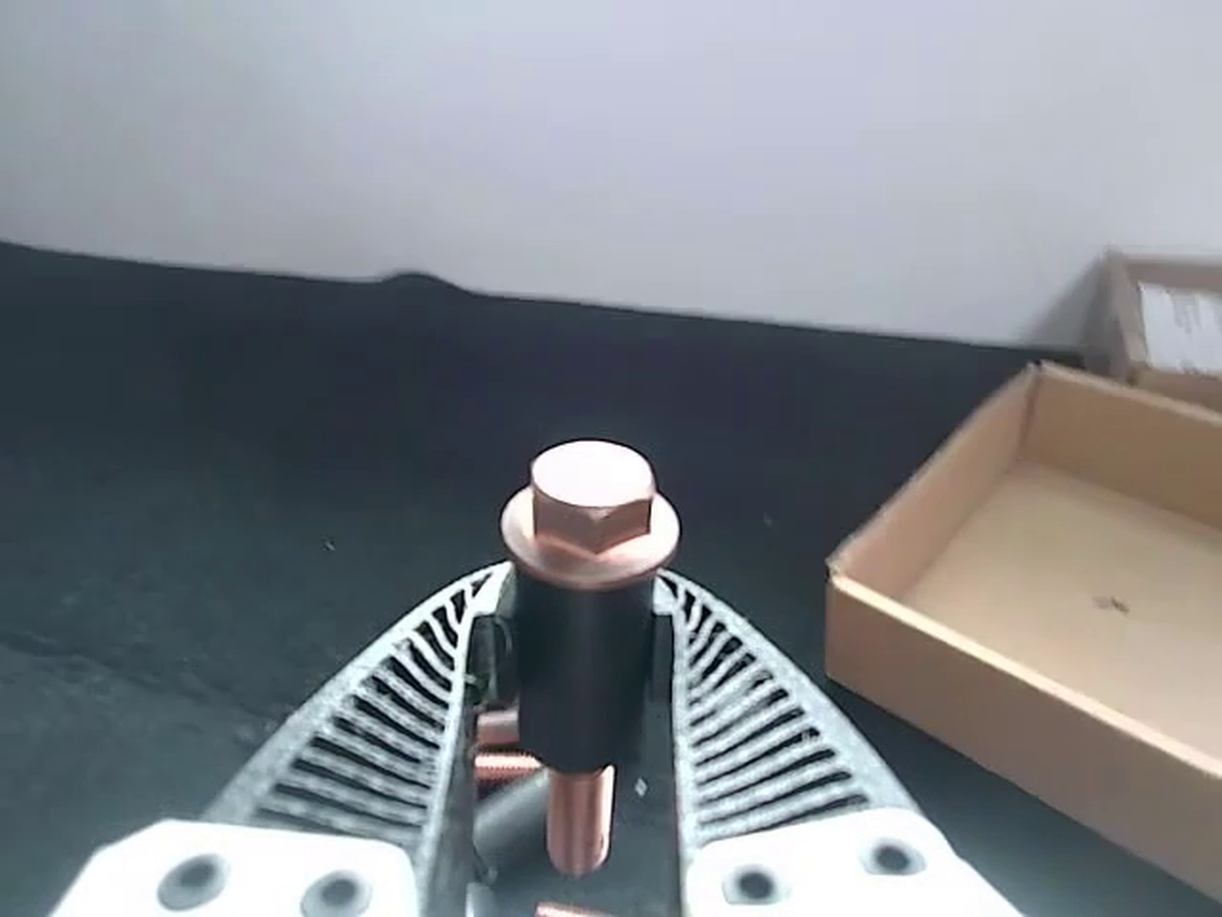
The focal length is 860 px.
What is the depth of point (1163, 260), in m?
0.40
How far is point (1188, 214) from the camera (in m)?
0.38
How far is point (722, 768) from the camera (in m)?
0.09
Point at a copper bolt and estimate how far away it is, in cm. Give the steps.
Pixel: (579, 801)
Edge pixels: (549, 818), (610, 822)
Size in the image = √((610 − 549)² + (822 − 818)²) = 61 px
Real size ≈ 1.0 cm
Distance = focal length × real size ÷ size in the image = 860 × 1.0 ÷ 61 = 14.1 cm
